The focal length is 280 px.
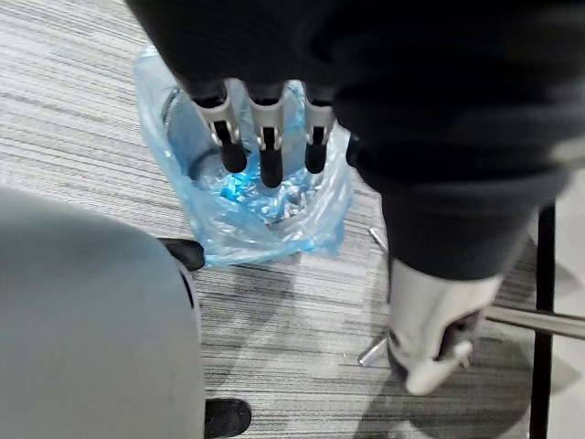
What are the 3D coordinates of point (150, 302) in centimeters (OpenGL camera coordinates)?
(-8.2, -4.1, -15.1)

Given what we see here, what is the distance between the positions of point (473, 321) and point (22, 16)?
2.599 ft

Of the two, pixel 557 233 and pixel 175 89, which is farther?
pixel 557 233

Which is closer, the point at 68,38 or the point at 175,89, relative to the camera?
the point at 175,89

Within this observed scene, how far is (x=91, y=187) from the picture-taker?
1.604 feet

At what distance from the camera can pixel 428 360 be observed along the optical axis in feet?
0.231

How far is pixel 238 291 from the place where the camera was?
56.0cm

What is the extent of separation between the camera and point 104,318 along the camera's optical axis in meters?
0.122

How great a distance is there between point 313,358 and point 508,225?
622 millimetres

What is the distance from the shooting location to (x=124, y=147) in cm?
51.3

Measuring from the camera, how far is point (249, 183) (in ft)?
1.818

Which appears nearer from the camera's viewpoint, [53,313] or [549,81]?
[549,81]

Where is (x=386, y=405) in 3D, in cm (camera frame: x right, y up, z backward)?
(20.1, -41.8, -64.7)

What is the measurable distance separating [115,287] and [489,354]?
0.932 meters

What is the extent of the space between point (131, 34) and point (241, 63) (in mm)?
665

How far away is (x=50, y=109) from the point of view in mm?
481

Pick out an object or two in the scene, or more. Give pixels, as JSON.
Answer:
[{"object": "bin", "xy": [260, 206]}]

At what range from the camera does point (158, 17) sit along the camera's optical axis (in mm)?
57
